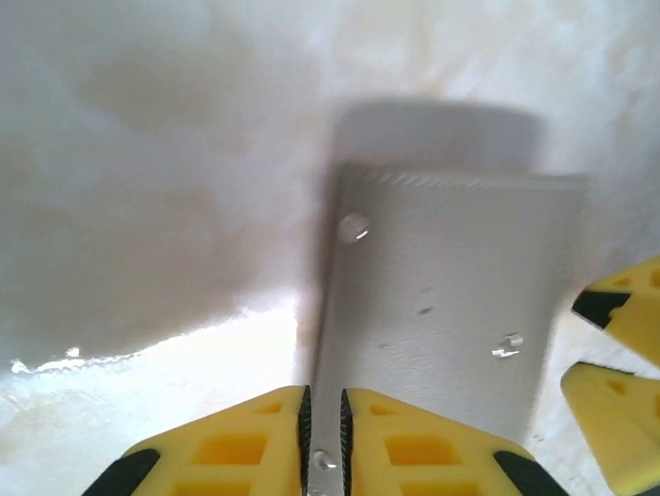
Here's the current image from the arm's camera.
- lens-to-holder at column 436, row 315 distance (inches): 4.5
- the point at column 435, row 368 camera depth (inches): 4.7
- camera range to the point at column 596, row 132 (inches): 6.2
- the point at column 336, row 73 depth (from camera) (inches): 4.0
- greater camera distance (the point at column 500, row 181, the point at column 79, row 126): point at column 500, row 181
